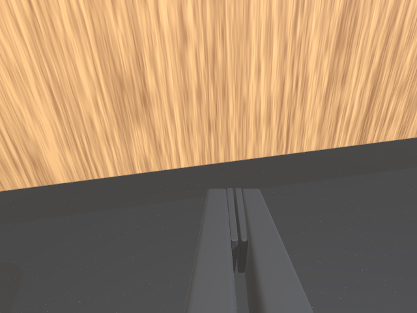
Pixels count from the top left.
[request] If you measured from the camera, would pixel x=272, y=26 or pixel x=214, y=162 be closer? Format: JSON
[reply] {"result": "pixel x=272, y=26"}
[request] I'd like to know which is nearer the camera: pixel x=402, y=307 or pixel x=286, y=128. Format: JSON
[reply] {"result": "pixel x=286, y=128"}
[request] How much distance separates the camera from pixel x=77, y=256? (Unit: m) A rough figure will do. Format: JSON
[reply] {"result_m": 0.50}
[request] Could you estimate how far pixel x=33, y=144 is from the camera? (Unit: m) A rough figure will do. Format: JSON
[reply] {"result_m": 0.24}
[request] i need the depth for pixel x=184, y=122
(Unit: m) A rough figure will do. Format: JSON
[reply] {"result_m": 0.25}
